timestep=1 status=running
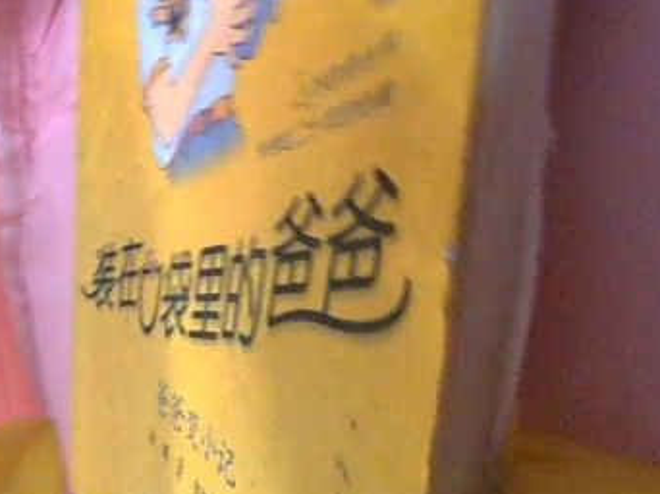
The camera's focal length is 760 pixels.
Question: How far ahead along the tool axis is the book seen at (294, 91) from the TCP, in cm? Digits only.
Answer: 1.8

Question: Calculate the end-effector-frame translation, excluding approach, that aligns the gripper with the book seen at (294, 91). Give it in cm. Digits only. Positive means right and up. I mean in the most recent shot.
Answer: [+0.5, +4.1]

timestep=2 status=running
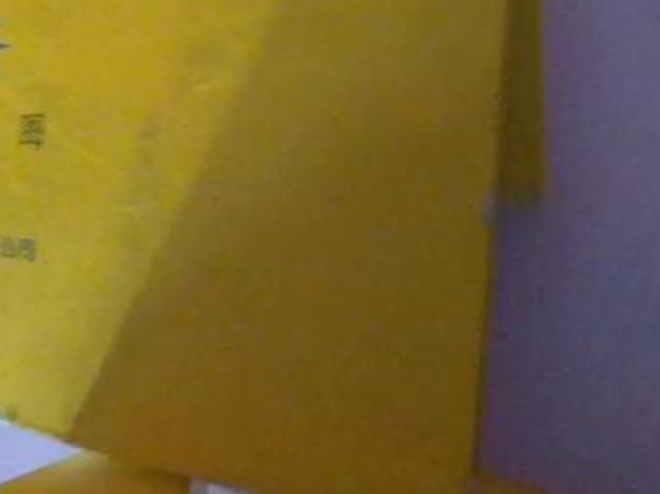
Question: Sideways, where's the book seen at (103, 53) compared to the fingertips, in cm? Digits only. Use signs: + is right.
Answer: -1.5

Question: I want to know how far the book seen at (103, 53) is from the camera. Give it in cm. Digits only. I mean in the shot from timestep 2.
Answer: 7.6

